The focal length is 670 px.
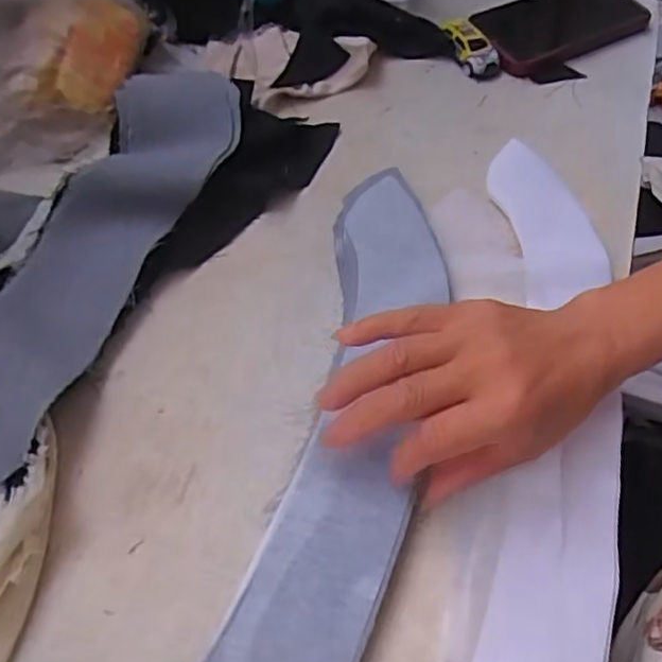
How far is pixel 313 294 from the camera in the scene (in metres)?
0.427

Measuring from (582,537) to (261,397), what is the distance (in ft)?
0.617

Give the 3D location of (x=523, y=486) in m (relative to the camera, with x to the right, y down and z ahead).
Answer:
(0.099, 0.079, 0.338)

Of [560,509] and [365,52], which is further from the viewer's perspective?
[365,52]

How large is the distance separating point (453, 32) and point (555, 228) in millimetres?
212

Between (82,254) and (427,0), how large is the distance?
40.0 centimetres

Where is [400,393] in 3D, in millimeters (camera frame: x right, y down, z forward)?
(33, 28, 305)

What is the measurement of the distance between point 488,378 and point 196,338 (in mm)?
191

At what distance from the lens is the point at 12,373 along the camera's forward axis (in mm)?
374

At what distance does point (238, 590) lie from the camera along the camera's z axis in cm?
32.7

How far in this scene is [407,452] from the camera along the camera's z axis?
12.26 inches

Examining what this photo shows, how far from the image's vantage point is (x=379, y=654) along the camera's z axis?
320mm

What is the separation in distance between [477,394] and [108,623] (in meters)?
0.197

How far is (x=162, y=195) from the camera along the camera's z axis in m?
0.440

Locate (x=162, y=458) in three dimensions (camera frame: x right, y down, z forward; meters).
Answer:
(-0.085, 0.066, 0.376)

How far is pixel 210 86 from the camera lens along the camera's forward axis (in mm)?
493

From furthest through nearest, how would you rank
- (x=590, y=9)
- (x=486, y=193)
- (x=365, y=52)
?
(x=590, y=9)
(x=365, y=52)
(x=486, y=193)

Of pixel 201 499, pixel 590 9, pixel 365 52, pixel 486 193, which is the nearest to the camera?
pixel 201 499

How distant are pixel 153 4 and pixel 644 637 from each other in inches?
22.54

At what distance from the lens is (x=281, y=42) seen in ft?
1.737

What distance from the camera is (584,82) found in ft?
1.752

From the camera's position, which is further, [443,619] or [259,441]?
[259,441]

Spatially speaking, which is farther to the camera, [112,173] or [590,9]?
[590,9]
